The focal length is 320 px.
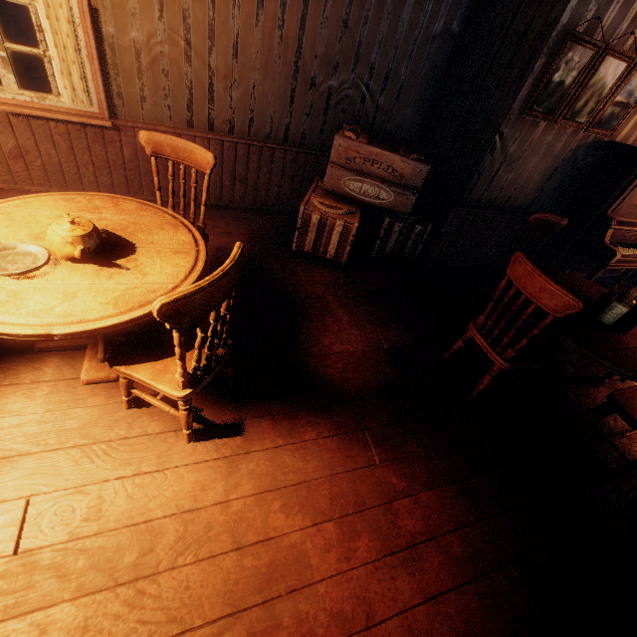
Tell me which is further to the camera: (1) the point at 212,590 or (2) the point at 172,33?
(2) the point at 172,33

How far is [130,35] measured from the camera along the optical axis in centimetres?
296

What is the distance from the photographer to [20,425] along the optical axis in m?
1.87

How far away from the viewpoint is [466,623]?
168 cm

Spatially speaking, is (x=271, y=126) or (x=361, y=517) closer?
(x=361, y=517)

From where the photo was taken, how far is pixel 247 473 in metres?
1.97

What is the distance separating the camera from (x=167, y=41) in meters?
3.06

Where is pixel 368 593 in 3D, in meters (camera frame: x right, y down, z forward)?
(0.27, 1.45, 1.68)

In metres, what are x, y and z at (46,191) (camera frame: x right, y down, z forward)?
(-3.07, -1.43, 3.60)

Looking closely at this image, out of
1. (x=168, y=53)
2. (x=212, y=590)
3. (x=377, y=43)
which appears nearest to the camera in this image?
(x=212, y=590)

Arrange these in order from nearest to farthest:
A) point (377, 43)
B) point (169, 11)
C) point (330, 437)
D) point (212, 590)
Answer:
point (212, 590) < point (330, 437) < point (169, 11) < point (377, 43)

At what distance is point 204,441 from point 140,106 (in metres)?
3.47

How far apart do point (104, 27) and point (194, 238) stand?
2.43 metres

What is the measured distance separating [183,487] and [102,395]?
0.84 metres

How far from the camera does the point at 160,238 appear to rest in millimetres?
2123

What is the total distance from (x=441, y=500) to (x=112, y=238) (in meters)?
2.73

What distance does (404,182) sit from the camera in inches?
140

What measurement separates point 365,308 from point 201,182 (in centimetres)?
262

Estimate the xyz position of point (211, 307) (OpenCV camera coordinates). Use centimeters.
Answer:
(-47, -5, 139)

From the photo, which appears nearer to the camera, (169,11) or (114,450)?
(114,450)

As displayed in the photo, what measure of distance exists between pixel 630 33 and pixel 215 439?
16.8 feet

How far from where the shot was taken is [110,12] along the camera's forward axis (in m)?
2.82

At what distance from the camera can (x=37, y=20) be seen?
2748mm
